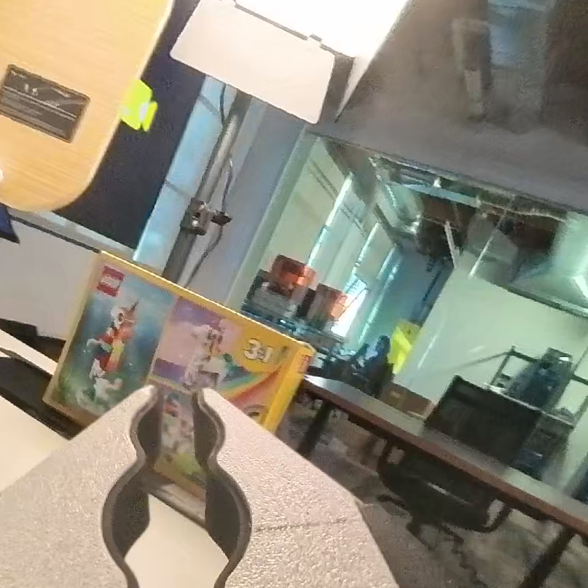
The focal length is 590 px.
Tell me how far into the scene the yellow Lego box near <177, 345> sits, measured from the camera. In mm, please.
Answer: It's roughly 461 mm from the lens.
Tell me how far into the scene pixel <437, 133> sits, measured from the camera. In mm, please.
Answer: It's roughly 5451 mm from the lens.
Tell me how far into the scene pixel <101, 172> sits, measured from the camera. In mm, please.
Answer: It's roughly 2088 mm from the lens.
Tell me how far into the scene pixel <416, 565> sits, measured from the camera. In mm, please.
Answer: It's roughly 82 mm from the lens.
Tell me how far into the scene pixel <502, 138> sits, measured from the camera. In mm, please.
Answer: It's roughly 5273 mm from the lens.
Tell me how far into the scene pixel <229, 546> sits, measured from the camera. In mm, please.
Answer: It's roughly 97 mm from the lens.
